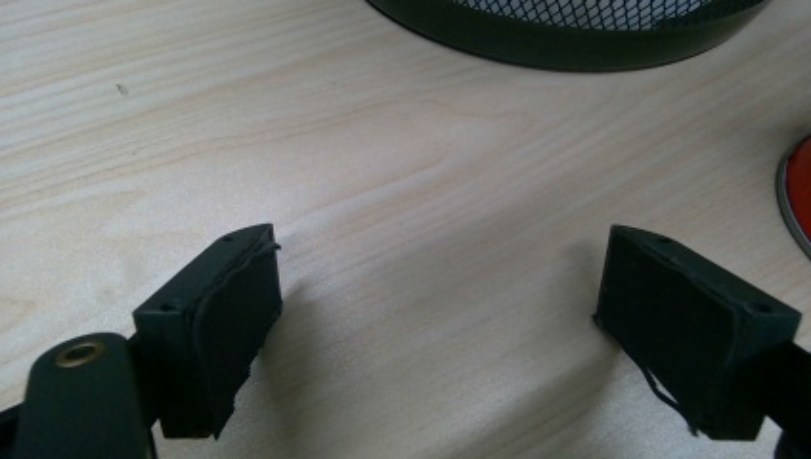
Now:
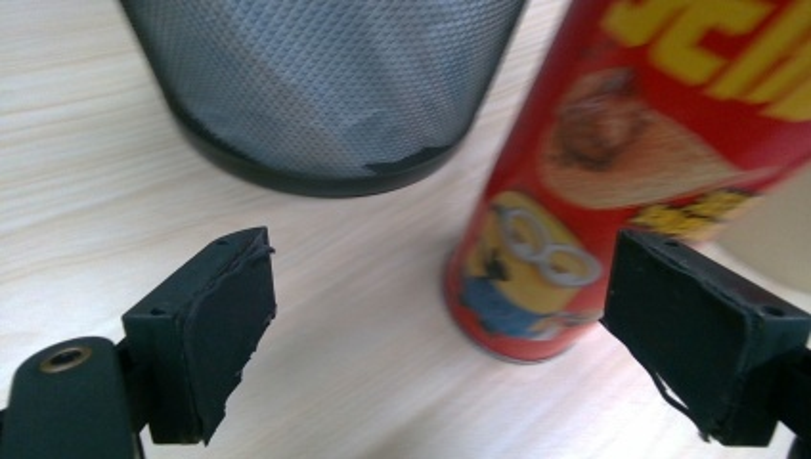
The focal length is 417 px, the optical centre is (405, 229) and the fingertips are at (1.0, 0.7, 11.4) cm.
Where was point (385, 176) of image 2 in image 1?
[669, 36]
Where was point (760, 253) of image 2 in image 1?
out of view
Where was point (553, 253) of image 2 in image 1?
out of view
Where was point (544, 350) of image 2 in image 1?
out of view
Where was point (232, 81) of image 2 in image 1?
out of view
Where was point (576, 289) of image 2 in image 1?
out of view
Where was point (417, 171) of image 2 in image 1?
[715, 30]
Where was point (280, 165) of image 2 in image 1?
[513, 14]
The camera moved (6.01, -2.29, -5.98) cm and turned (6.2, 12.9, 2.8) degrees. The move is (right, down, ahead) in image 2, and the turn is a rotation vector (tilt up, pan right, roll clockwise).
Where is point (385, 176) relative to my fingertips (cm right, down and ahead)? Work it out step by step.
In image 1: (669, 36)
Lens distortion: small
Without the rotation = (669, 36) rotated by (-6.2, -12.9, -2.8) degrees = (538, 96)
Disparity in x = 538 - 385 = 153 px
Pixels from centre = 538 - 405 = 133 px
Depth = (focal length * move right - pixels from centre * move ahead) / disparity = (417 * 6.01 - 133 * (-5.98)) / 153 = (2506.17 - (-795.34)) / 153 = 3301.51 / 153 = 21.6 cm
Right of the camera = (x - centre x) * depth / focal length = (385 - 405) * 21.6 / 417 = -1.0 cm
Down from the camera = (y - centre y) * depth / focal length = (176 - 229) * 21.6 / 417 = -2.7 cm
Offset = (right, down, depth) - fingertips = (-1.0, -2.7, 21.6) - (1.0, 0.7, 11.4) = (-2.0, -3.4, 10.2) cm
Between the fingers? no
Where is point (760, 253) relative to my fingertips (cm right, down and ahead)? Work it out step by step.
In image 1: out of view, so can't triangulate
Estimated depth ~ 21.9 cm
Right of the camera ~ 18.9 cm
Down from the camera ~ 1.3 cm
Offset = (right, down, depth) - fingertips = (18.9, 1.3, 21.9) - (1.0, 0.7, 11.4) = (17.9, 0.6, 10.5) cm
Between the fingers? no
